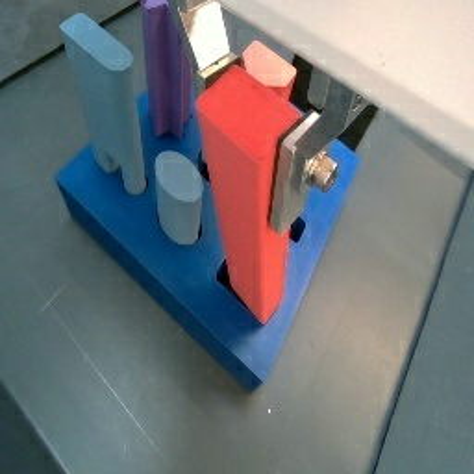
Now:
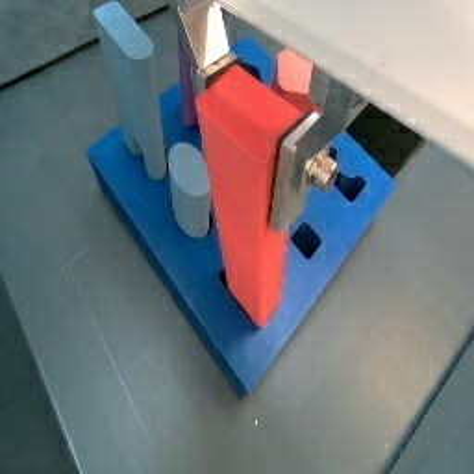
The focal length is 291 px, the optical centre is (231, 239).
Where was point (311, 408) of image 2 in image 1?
[316, 382]
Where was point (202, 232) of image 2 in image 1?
[194, 238]
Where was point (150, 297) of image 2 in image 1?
[144, 316]
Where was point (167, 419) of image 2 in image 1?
[181, 435]
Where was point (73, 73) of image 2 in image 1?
[18, 98]
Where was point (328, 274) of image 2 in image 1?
[317, 253]
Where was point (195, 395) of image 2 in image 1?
[205, 402]
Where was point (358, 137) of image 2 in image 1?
hidden
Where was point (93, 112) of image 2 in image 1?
[49, 136]
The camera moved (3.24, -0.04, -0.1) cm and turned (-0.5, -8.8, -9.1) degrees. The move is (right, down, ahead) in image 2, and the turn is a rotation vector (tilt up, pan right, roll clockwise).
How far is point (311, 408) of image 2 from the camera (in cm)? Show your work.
Same point in image 1: (316, 382)
Lens distortion: small, but non-square pixels can throw off triangulation
Estimated depth ≈ 26.7 cm
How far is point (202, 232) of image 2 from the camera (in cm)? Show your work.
Same point in image 1: (194, 238)
Lens distortion: small
Corrected for the turn = (194, 238) rotated by (0.5, 8.8, 9.1) degrees = (240, 233)
Parallax in x = 240 − 202 = 38 px
Pixels from centre = 240 − 231 = 9 px
Depth = (focal length × move right − pixels from centre × move ahead) ÷ parallax = (291 × 3.24 − 9 × (-0.1)) ÷ 38 = (942.84 − (-0.9)) ÷ 38 = 943.74 ÷ 38 = 24.8 cm
